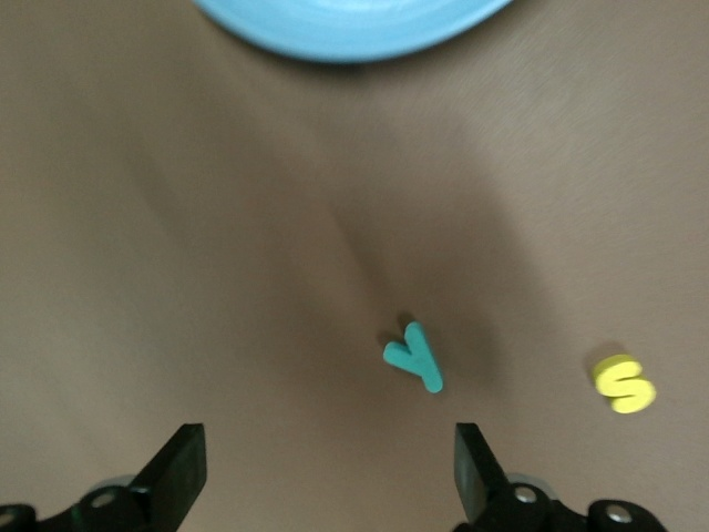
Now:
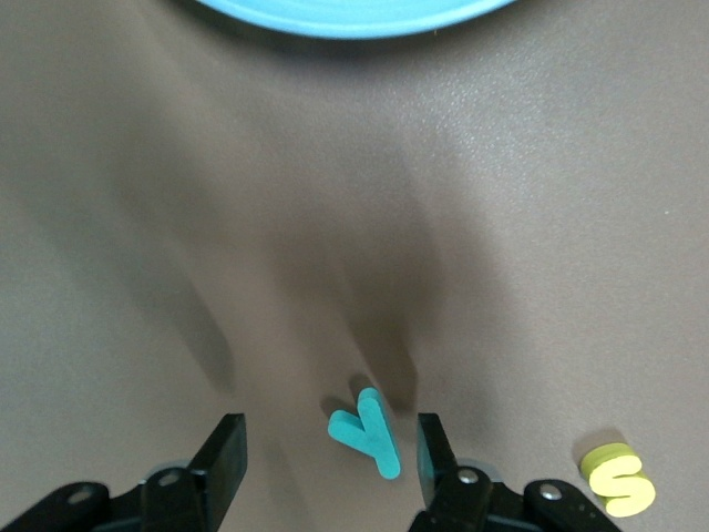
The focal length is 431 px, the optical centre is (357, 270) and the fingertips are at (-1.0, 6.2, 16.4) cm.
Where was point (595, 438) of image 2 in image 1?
[602, 351]
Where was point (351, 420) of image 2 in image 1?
[401, 348]
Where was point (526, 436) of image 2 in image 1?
[543, 353]
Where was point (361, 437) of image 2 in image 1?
[409, 360]
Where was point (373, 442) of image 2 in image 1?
[420, 364]
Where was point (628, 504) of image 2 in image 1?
[633, 402]
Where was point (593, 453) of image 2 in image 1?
[600, 364]
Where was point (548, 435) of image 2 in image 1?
[562, 351]
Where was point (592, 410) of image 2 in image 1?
[598, 329]
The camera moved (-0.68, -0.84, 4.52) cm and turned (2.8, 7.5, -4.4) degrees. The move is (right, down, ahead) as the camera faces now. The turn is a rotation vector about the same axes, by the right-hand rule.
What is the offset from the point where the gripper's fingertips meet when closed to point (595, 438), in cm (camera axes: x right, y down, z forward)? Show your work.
Match in image 1: (602, 351)
Lens distortion: small
Corrected for the turn = (602, 351) rotated by (-2.8, -7.5, 4.4) degrees = (527, 383)
Shift in x = 527 − 595 = -68 px
Pixels from centre = 527 − 357 = 170 px
Depth = (focal length × move right − pixels from centre × move ahead) / shift = (431 × (-0.68) − 170 × 4.52) / (-68) = (-293.08 − 768.4) / (-68) = -1061.48 / (-68) = 15.6 cm
Right of the camera = (x − centre x) × depth / focal length = (595 − 357) × 15.6 / 431 = 8.6 cm
Down from the camera = (y − centre y) × depth / focal length = (438 − 270) × 15.6 / 431 = 6.1 cm
Offset = (right, down, depth) − fingertips = (8.6, 6.1, 15.6) − (-1.0, 6.2, 16.4) = (9.6, -0.1, -0.8) cm
If I closed now, would that point be between the fingertips? no
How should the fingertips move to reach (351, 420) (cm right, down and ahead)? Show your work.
Match in image 1: (401, 348)
Lens distortion: small
Corrected for the turn = (401, 348) rotated by (-2.8, -7.5, 4.4) degrees = (338, 371)
Shift in y = 371 − 420 = -49 px
Pixels from centre = 371 − 270 = 101 px
Depth = (focal length × move down − pixels from centre × move ahead) / shift = (431 × (-0.84) − 101 × 4.52) / (-49) = (-362.04 − 456.52) / (-49) = -818.56 / (-49) = 16.7 cm
Right of the camera = (x − centre x) × depth / focal length = (351 − 357) × 16.7 / 431 = -0.2 cm
Down from the camera = (y − centre y) × depth / focal length = (420 − 270) × 16.7 / 431 = 5.8 cm
Offset = (right, down, depth) − fingertips = (-0.2, 5.8, 16.7) − (-1.0, 6.2, 16.4) = (0.8, -0.4, 0.3) cm
If I closed now, would that point be between the fingertips? yes
